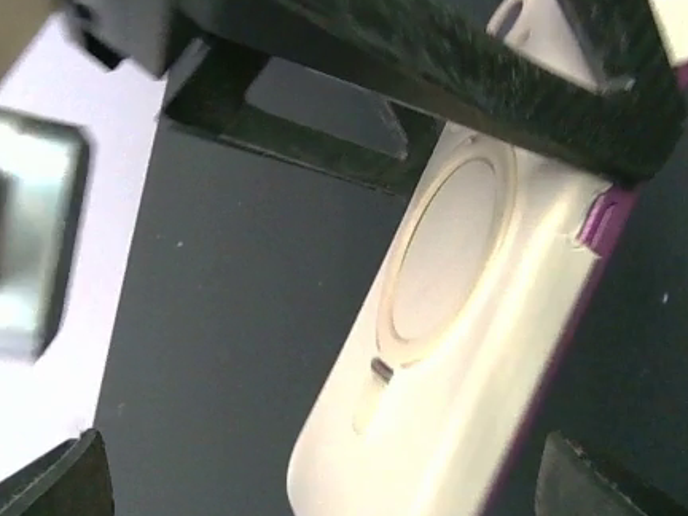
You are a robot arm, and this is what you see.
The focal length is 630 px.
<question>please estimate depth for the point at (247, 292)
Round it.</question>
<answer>49 cm</answer>
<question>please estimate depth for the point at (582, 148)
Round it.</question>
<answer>10 cm</answer>
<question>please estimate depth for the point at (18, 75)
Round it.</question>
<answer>68 cm</answer>
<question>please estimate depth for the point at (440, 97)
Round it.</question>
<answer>9 cm</answer>
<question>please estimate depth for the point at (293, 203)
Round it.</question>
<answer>47 cm</answer>
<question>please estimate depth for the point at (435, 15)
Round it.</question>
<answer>8 cm</answer>
